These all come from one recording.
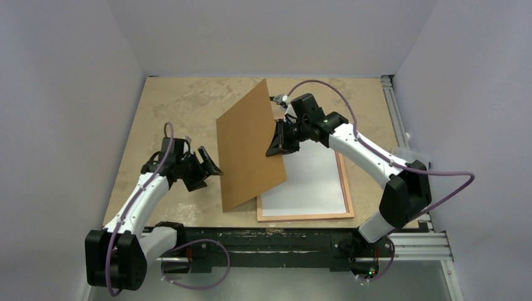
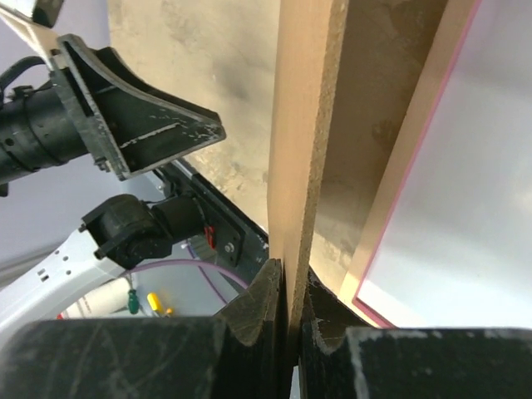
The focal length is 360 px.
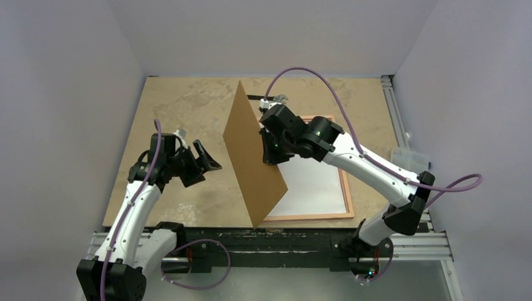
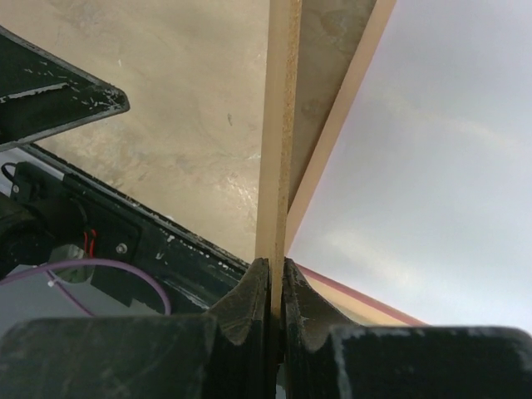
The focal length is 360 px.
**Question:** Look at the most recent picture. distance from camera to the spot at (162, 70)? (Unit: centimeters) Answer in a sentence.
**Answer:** The depth of the spot at (162, 70) is 40.1 cm.

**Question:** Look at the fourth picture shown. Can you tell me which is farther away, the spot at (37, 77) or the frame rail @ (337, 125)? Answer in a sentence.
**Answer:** In terms of distance to the camera, between the spot at (37, 77) and the frame rail @ (337, 125) the larger belongs to the frame rail @ (337, 125).

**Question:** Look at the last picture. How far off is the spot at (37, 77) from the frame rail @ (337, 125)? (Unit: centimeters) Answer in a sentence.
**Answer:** The actual distance between the frame rail @ (337, 125) and the spot at (37, 77) is close to 24.8 cm.

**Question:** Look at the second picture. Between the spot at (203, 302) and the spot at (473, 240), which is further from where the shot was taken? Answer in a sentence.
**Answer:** From the camera's viewpoint, the farther of the spot at (473, 240) and the spot at (203, 302) is the spot at (203, 302).

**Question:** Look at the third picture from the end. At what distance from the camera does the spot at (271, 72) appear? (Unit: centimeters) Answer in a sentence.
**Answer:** The distance between the lens and the spot at (271, 72) is 34.9 cm.

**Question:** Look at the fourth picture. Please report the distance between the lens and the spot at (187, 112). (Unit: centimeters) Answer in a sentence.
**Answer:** The estimated depth of the spot at (187, 112) from the camera is 40.2 cm.

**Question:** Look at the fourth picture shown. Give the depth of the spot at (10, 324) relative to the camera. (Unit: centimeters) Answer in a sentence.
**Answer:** The camera is separated from the spot at (10, 324) by 57.1 cm.

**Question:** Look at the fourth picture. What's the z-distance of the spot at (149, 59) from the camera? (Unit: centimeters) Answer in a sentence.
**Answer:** The depth of the spot at (149, 59) is 40.3 cm.

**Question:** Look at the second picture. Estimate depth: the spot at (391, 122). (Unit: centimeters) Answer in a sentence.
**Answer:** Relative to the camera, the spot at (391, 122) sits at a depth of 27.1 cm.

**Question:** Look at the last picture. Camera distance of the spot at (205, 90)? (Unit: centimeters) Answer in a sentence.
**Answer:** The photo places the spot at (205, 90) at a depth of 39.1 cm.

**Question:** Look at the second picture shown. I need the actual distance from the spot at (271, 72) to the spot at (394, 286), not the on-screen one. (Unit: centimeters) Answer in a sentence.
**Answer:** The straight-line distance between the spot at (271, 72) and the spot at (394, 286) is 23.1 cm.

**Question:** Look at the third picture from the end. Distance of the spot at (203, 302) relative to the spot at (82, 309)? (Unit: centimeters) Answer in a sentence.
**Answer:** The direct distance between the spot at (82, 309) and the spot at (203, 302) works out to 44.9 cm.

